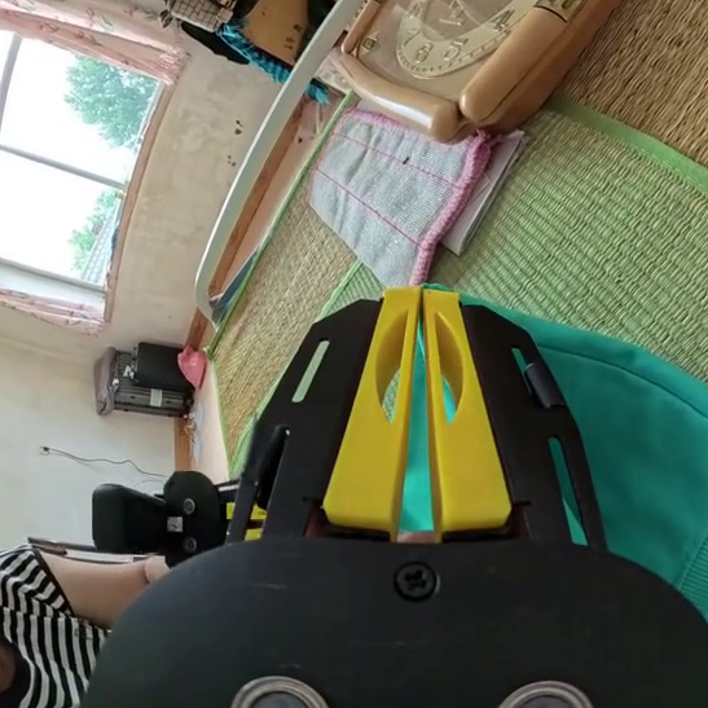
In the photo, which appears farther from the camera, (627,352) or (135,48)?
(135,48)

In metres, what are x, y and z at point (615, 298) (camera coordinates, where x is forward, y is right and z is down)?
(0.181, 0.157, -0.030)

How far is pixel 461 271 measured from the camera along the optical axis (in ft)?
0.958

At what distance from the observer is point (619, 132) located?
0.171 metres

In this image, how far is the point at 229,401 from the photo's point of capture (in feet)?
2.415

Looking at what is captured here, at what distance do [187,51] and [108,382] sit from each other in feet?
10.666

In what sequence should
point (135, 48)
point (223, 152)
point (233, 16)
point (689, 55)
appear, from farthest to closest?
1. point (223, 152)
2. point (135, 48)
3. point (233, 16)
4. point (689, 55)

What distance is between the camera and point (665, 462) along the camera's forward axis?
0.462ft

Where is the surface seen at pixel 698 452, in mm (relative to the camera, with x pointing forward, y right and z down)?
(126, 167, 58)

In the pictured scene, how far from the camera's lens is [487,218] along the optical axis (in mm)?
272

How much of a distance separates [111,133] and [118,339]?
220.9 centimetres

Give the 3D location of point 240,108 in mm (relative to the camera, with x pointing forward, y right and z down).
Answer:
(2320, -946, -1806)

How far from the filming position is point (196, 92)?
84.28 inches

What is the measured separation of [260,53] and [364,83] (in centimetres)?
197.7

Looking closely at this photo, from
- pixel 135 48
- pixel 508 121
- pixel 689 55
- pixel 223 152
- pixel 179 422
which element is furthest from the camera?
pixel 179 422

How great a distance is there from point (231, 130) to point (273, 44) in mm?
1006

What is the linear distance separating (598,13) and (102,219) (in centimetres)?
387.1

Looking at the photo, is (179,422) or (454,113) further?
(179,422)

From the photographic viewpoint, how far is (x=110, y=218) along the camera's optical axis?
2.902 metres

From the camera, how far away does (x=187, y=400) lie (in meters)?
3.951

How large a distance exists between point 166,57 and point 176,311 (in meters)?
2.426

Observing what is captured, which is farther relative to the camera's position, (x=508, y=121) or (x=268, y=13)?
(x=268, y=13)

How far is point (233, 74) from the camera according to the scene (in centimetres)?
209.8
